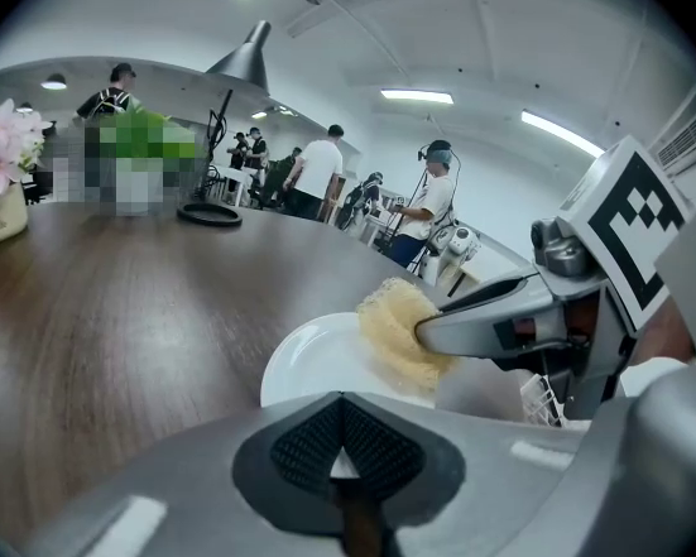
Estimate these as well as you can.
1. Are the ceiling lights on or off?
The ceiling lights are on.
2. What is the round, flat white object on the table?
A plate
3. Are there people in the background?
Yes, several people
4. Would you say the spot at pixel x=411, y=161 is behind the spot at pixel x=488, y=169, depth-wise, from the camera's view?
yes
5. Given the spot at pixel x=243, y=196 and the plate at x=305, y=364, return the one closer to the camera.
the plate at x=305, y=364
